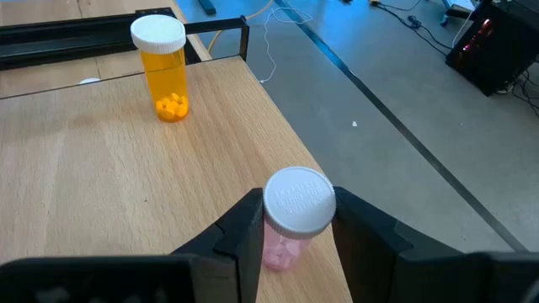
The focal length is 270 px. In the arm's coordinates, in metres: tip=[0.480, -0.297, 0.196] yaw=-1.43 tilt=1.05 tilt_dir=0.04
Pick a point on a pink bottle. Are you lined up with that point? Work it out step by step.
Pink bottle: pixel (298, 189)
Where the gripper would land if lowered straight down: (301, 197)
Offset right in the picture: about -0.004 m
Offset up in the picture: about -0.002 m
Picture right, in the arm's axes = (cos(yaw), sin(yaw)) = (cos(-1.43), sin(-1.43)) = (0.140, -0.990)
Picture up, in the arm's axes = (-sin(yaw), cos(yaw)) = (0.990, 0.140)
Move = offset right * picture right + offset up * picture up = -0.004 * (0.140, -0.990) + (-0.002) * (0.990, 0.140) = (-0.003, 0.004) m
Target = tip + move = (0.480, -0.297) + (-0.003, 0.004) = (0.477, -0.293) m
Distance to move = sqrt((-0.003)^2 + 0.004^2) = 0.005 m
Lined up (within 0.02 m)? 0.005 < 0.02, so yes
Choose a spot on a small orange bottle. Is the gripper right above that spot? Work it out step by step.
Small orange bottle: pixel (157, 30)
Where the gripper would land if lowered straight down: (301, 197)
Offset right in the picture: about -0.074 m
Offset up in the picture: about 0.079 m
Picture right, in the arm's axes = (cos(yaw), sin(yaw)) = (cos(-1.43), sin(-1.43)) = (0.140, -0.990)
Picture up, in the arm's axes = (-sin(yaw), cos(yaw)) = (0.990, 0.140)
Move = offset right * picture right + offset up * picture up = -0.074 * (0.140, -0.990) + 0.079 * (0.990, 0.140) = (0.068, 0.084) m
Target = tip + move = (0.480, -0.297) + (0.068, 0.084) = (0.548, -0.213) m
Distance to move = sqrt(0.068^2 + 0.084^2) = 0.108 m
Lined up (within 0.02 m)? 0.108 >= 0.02, so no
